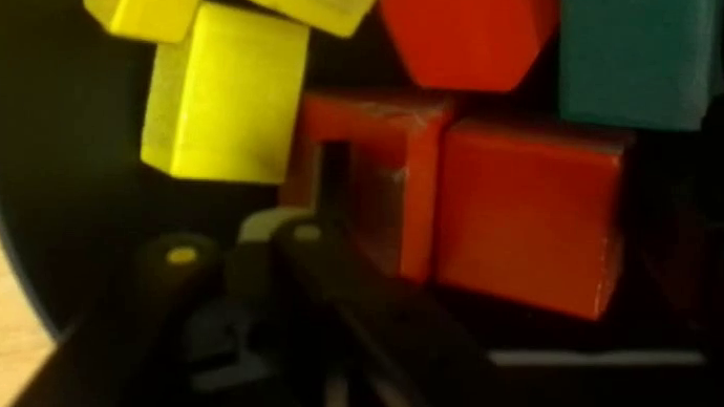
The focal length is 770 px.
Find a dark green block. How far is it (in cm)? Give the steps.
Pixel: (632, 24)
Endpoints: (560, 16), (722, 24)
Size in pixels = sqrt((722 - 560)^2 + (24 - 16)^2) = 162 px
Actual size ≈ 3.1 cm
Depth = focal length * actual size / size in pixels = 770 * 3.1 / 162 = 14.7 cm
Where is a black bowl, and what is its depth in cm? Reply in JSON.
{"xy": [34, 86], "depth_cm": 13.7}
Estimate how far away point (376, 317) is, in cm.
9.4
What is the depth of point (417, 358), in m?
0.087
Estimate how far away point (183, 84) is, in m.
0.149
